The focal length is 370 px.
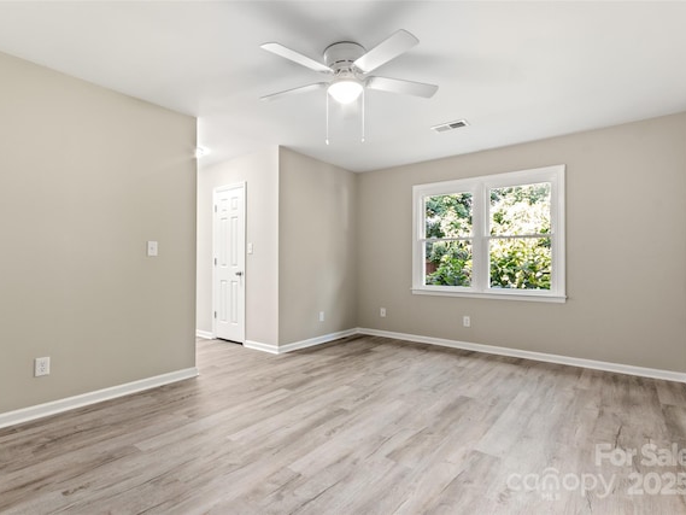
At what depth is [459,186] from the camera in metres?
4.88

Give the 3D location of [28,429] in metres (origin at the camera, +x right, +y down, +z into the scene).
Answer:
(-2.05, 1.12, 2.37)

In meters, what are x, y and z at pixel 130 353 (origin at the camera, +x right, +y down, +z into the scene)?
(-1.79, 0.81, 3.09)

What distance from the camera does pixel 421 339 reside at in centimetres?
515

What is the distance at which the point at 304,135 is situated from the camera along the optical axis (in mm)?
4146

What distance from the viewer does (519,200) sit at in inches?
177

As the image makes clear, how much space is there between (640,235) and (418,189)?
2506mm

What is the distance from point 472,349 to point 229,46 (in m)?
4.15

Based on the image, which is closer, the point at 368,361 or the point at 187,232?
the point at 187,232

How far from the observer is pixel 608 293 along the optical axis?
3885mm

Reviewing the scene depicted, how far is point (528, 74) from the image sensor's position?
9.21 ft

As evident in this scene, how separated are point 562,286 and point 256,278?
3.55 metres

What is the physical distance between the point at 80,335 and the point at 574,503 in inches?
130

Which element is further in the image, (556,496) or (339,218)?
(339,218)

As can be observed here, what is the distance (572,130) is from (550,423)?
302cm

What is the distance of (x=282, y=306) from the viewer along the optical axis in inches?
178

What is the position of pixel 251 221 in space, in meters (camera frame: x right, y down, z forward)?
(-1.19, -0.47, 4.80)

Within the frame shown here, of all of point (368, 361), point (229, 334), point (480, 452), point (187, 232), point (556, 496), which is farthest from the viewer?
point (229, 334)

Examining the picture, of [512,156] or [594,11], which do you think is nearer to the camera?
[594,11]

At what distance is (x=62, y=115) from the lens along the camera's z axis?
2725mm

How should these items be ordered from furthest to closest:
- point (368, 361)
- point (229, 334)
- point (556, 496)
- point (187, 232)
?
point (229, 334), point (368, 361), point (187, 232), point (556, 496)

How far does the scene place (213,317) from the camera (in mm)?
5279

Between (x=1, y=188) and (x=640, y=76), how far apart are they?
15.2 ft
